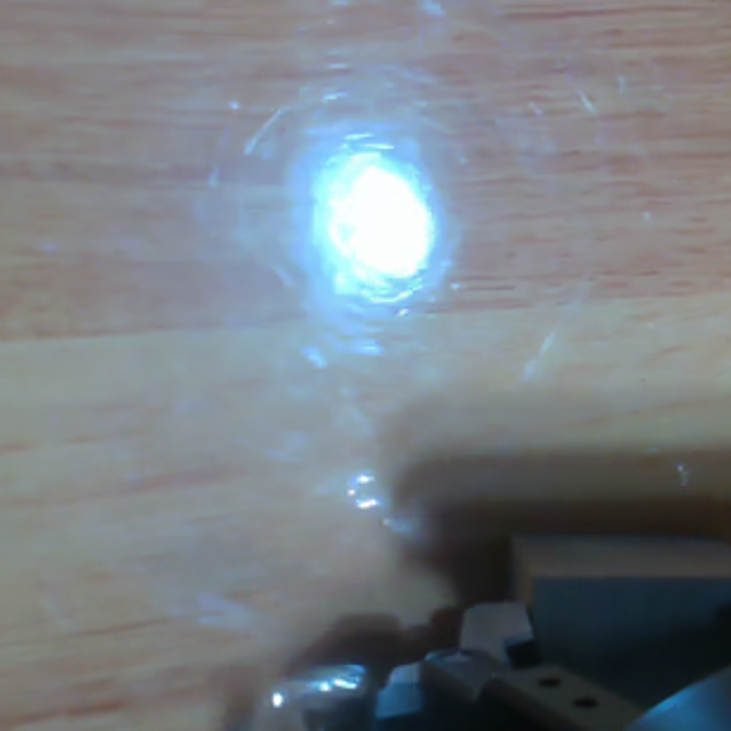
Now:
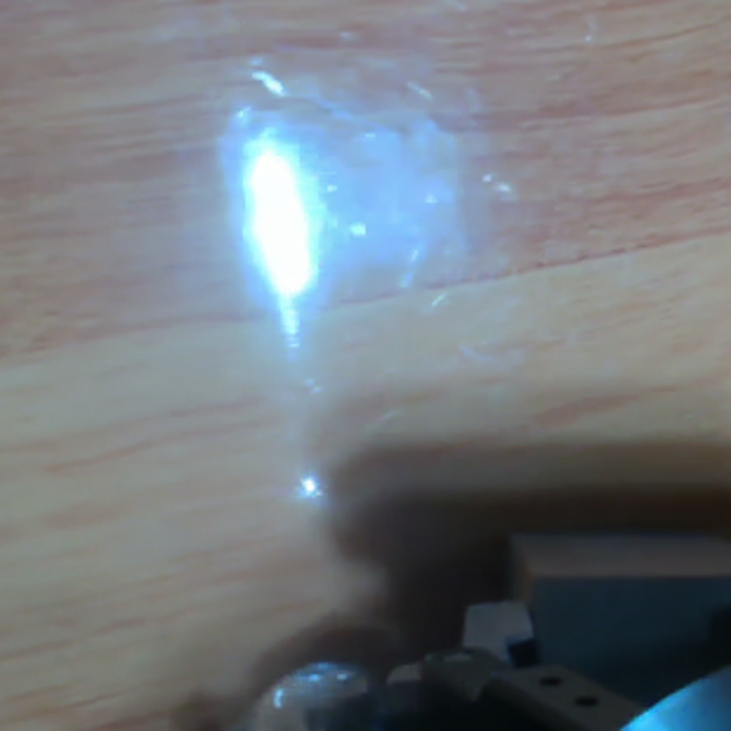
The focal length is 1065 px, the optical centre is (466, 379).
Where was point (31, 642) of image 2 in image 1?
out of view
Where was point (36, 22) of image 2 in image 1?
out of view
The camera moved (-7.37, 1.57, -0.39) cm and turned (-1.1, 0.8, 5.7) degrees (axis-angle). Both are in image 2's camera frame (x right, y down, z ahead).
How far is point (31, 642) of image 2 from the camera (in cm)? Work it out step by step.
Match in image 1: out of view, so can't triangulate
Estimated depth ≈ 23.5 cm
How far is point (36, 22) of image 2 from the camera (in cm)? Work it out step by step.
Match in image 1: out of view, so can't triangulate
Estimated depth ≈ 23.0 cm
